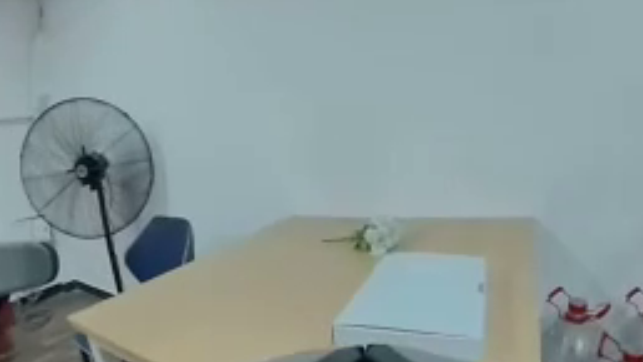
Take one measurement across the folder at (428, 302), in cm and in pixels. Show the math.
Actual size ≈ 23.3 cm
Edges: (354, 294), (486, 309)
Size in pixels = sqrt((486 - 354)^2 + (309 - 294)^2) = 133 px
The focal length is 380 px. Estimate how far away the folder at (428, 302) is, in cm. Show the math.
Depth = focal length * actual size / size in pixels = 380 * 23.3 / 133 = 66.6 cm
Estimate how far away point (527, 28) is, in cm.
114.9
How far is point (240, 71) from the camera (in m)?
1.62
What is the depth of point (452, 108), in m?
1.28
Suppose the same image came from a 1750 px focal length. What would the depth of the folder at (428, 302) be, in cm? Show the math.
Depth = focal length * actual size / size in pixels = 1750 * 23.3 / 133 = 306.6 cm
